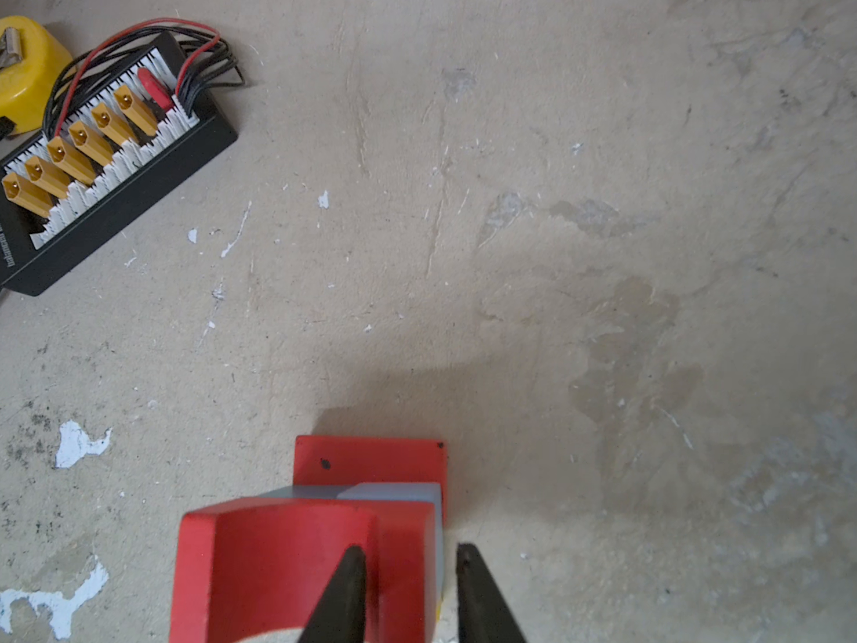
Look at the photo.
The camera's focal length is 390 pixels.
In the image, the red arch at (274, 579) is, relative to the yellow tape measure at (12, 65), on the right.
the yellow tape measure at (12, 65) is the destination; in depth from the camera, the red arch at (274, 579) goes farther
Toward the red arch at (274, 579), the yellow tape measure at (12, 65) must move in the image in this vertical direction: down.
